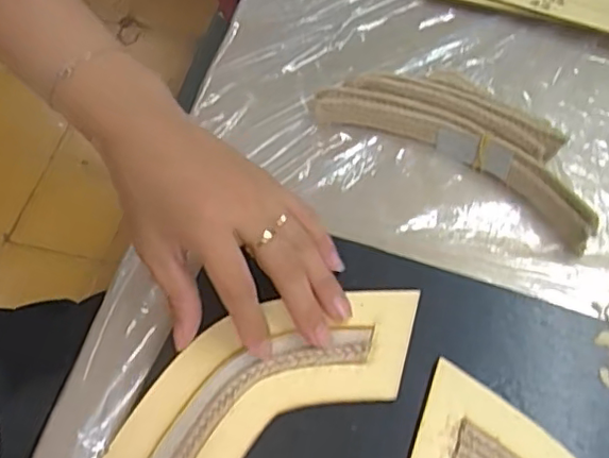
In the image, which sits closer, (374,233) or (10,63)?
(10,63)

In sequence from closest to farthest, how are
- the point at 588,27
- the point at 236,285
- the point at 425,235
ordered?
the point at 236,285 < the point at 425,235 < the point at 588,27

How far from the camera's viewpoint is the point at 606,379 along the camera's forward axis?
33.0 cm

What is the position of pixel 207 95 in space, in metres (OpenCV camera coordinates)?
(-0.070, -0.098, 0.469)

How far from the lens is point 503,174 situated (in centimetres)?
41.5

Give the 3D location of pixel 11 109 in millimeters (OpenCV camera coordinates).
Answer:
(-615, -251, 1373)

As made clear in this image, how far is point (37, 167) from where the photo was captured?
1.354 m

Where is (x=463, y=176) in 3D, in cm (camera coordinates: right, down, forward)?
(10.8, -3.5, 42.4)

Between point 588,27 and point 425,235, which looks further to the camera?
point 588,27

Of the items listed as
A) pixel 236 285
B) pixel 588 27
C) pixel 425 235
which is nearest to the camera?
pixel 236 285

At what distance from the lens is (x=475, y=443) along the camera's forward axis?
31.2 centimetres

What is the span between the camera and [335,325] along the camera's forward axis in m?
0.348

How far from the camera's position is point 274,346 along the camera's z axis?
0.343 meters

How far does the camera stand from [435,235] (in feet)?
1.301

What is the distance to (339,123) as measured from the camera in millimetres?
448

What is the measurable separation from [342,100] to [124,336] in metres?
0.206

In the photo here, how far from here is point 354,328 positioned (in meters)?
0.347

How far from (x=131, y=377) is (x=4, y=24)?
0.199 meters

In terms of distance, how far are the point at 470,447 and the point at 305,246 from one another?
13.2 centimetres

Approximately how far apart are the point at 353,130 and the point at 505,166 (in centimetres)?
10.8

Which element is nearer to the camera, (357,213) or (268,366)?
(268,366)

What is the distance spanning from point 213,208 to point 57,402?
0.527 ft

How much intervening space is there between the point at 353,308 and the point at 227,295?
7.1 centimetres
